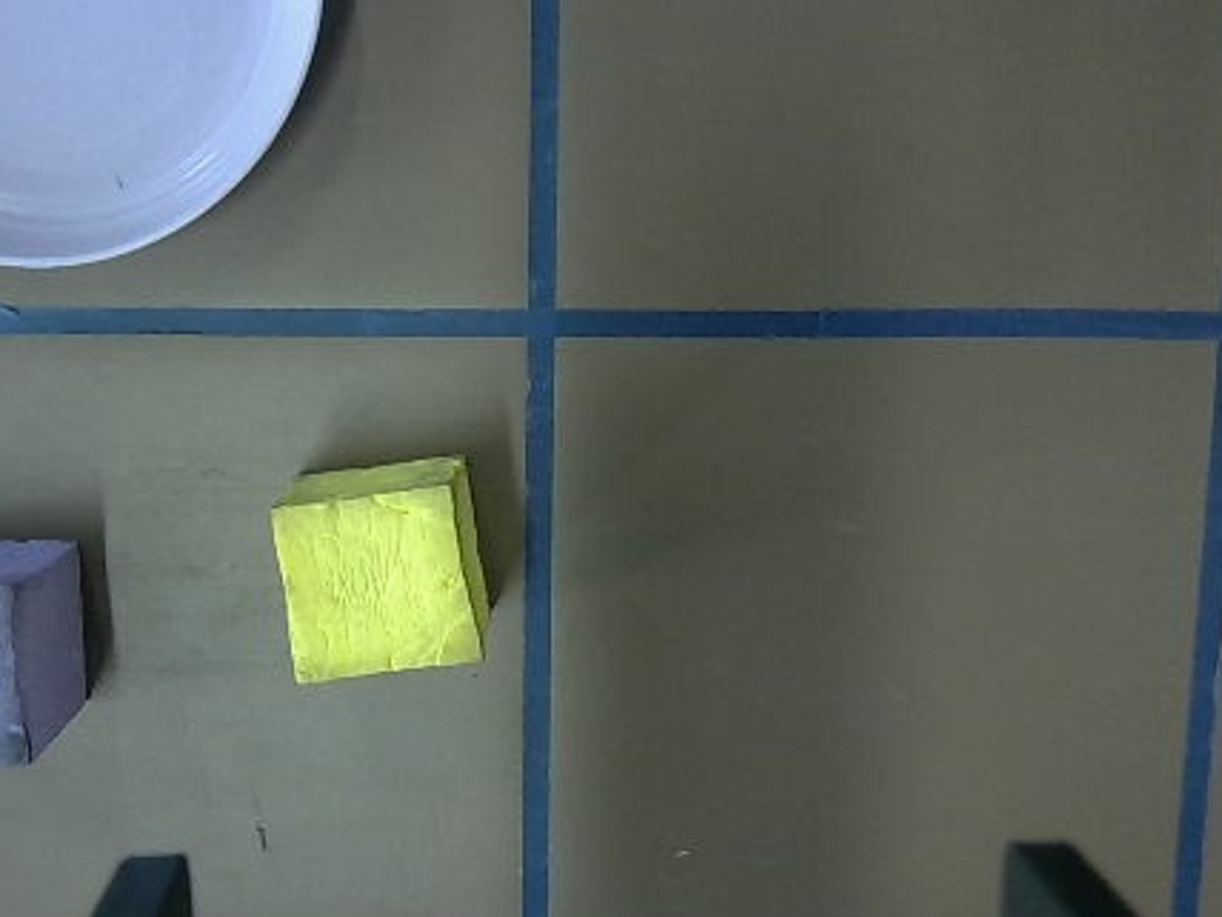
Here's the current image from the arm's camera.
I want a half-size crop that includes the yellow block seen at (372,544). Which half do I discard, right or left? Return JSON.
Answer:
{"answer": "right"}
If someone looks at this photo as it is, which side, left or right, should they search for the yellow block seen at (372,544)? Return JSON.
Answer:
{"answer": "left"}
